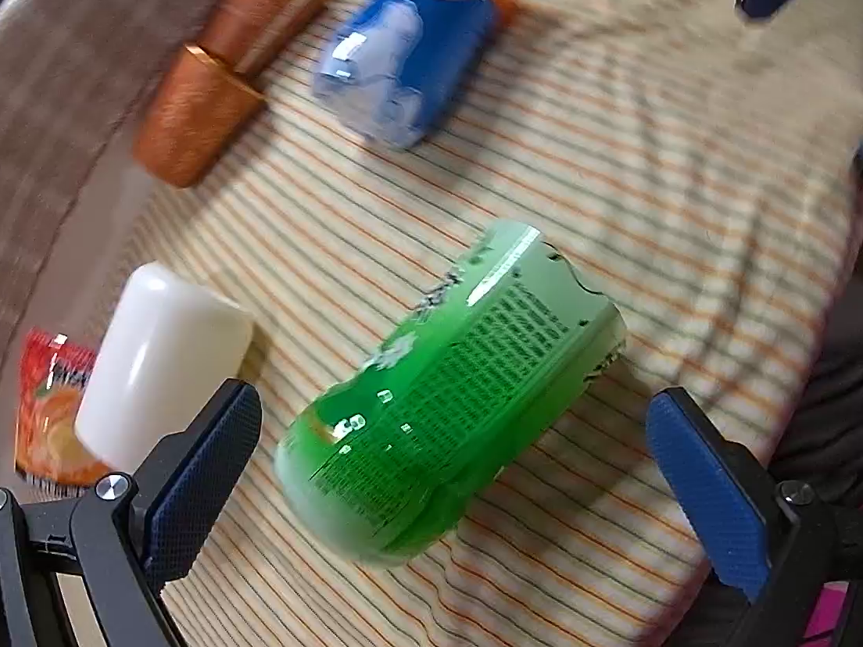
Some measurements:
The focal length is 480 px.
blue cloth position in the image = not in frame
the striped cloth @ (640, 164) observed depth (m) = 0.201
